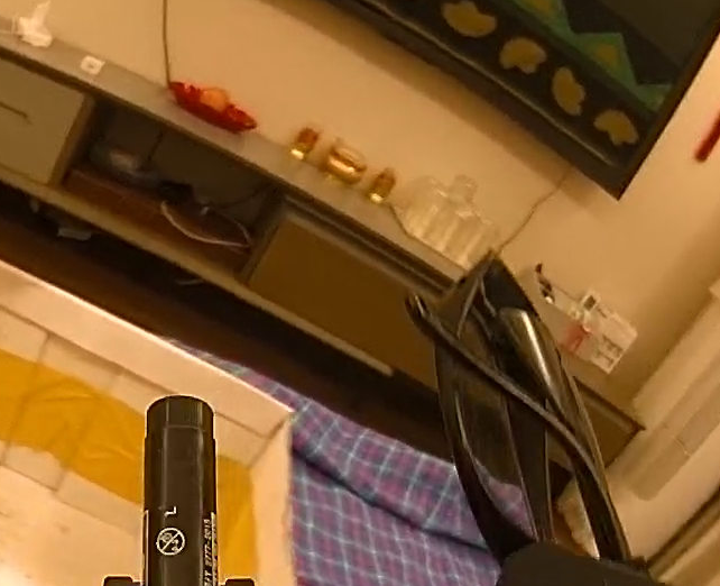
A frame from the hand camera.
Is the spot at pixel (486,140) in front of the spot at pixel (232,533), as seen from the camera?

Nope

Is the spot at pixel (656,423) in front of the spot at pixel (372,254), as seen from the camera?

Nope

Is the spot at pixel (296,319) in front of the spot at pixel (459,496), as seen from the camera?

Nope

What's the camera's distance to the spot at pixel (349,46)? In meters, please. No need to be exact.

1.7m

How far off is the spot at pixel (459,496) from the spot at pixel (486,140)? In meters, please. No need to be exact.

1.5m

